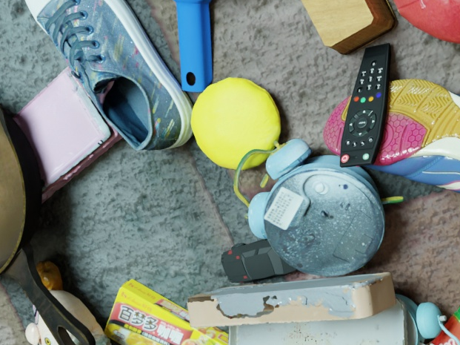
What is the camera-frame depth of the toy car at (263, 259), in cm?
72.5
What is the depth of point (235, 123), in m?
0.661
